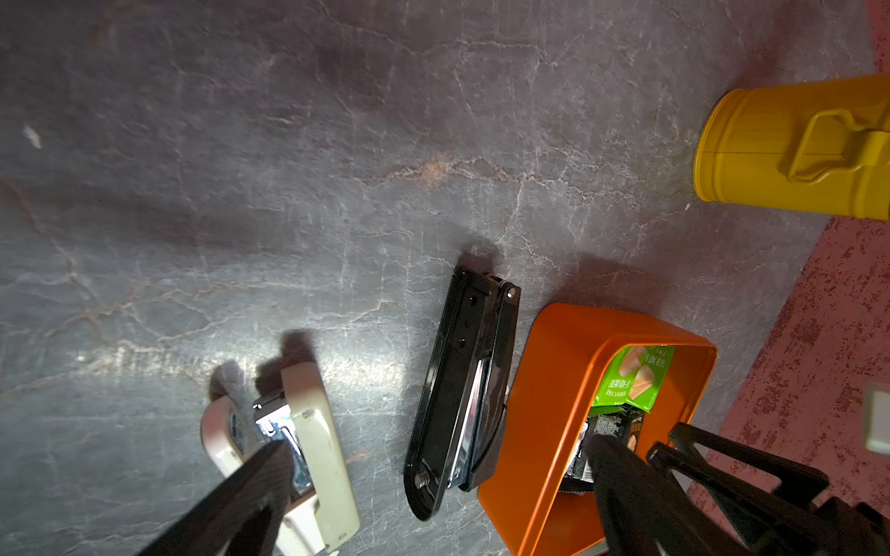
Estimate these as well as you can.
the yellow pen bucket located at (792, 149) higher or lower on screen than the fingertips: Higher.
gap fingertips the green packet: 25 cm.
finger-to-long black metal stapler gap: 9 cm.
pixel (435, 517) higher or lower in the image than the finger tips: Lower.
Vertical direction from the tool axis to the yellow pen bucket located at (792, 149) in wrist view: Up.
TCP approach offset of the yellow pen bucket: 17 cm.
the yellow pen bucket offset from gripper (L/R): Right: 25 cm.
